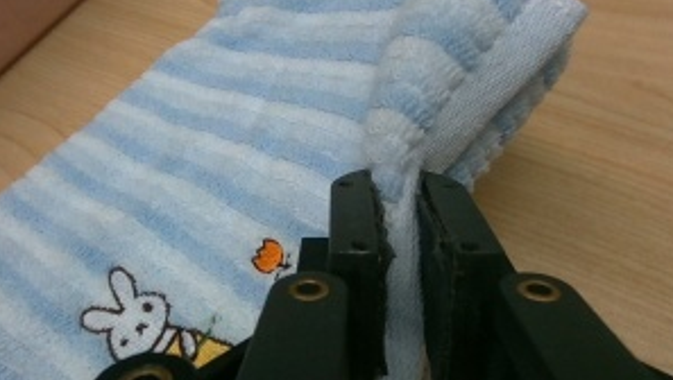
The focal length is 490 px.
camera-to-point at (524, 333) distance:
6 cm.
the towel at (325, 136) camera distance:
14 cm.
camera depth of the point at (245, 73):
18 cm.
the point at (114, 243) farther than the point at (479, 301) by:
7 cm.
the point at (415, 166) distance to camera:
10 cm.
